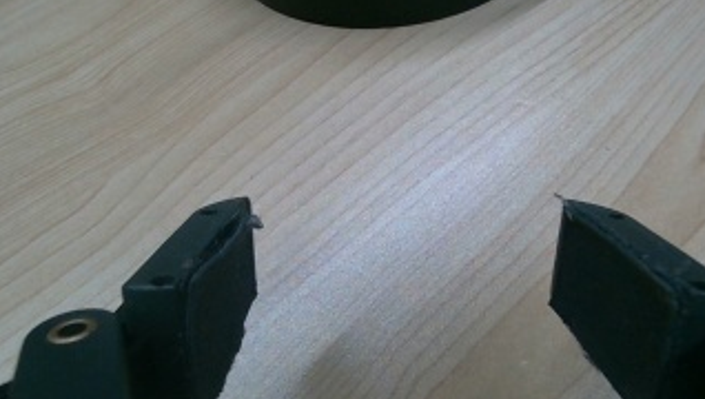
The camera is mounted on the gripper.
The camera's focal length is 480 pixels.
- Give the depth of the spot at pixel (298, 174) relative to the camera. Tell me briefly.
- The spot at pixel (298, 174) sits 0.16 metres from the camera.
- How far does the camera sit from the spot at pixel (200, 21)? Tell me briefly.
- The spot at pixel (200, 21) sits 0.21 metres from the camera.
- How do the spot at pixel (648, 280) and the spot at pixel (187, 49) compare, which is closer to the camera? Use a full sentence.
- When the spot at pixel (648, 280) and the spot at pixel (187, 49) are compared by distance to the camera, the closer is the spot at pixel (648, 280).
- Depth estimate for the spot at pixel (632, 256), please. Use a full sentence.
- The camera sees the spot at pixel (632, 256) at a depth of 0.07 metres.
